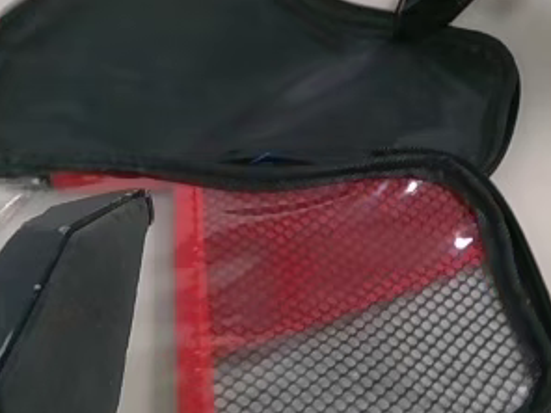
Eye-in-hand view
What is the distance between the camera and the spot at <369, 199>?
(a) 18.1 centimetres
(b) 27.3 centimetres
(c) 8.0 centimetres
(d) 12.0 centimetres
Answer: b
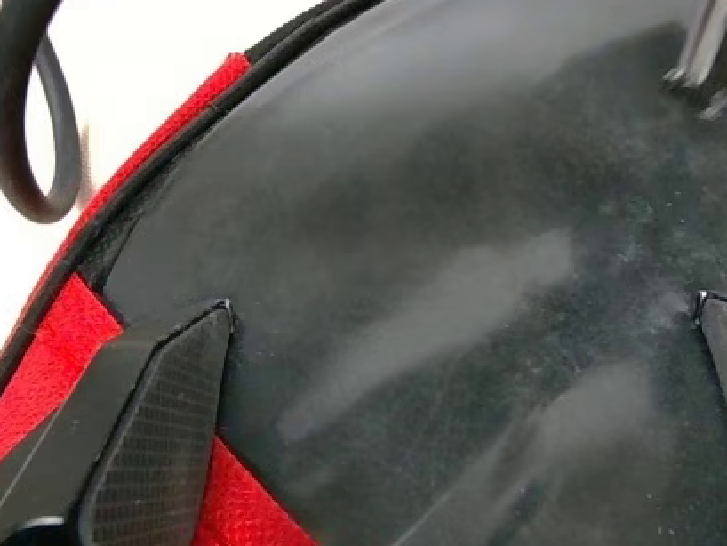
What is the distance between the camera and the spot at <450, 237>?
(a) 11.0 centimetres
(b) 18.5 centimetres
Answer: a
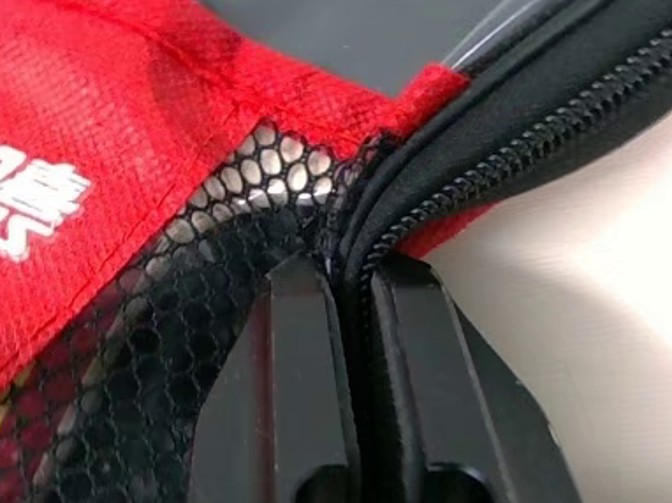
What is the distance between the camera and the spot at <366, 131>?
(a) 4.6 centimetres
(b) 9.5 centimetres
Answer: b
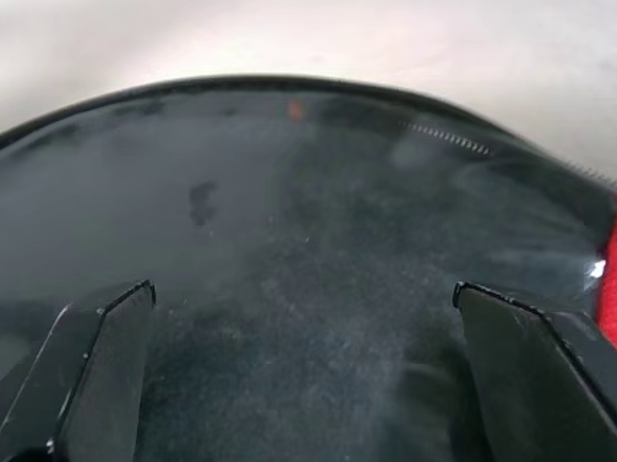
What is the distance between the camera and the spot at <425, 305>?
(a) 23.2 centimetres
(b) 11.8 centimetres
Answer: b
